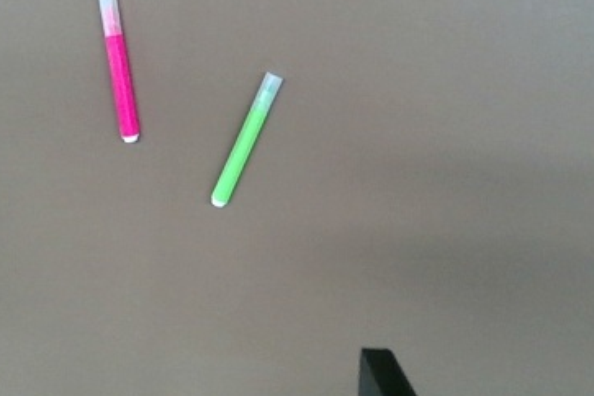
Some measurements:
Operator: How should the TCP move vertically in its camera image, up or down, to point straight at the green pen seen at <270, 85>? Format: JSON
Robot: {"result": "up"}
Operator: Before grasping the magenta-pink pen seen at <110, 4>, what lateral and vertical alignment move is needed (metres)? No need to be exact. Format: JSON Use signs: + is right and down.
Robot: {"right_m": -0.08, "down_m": -0.13}
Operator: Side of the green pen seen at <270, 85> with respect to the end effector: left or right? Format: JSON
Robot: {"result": "right"}
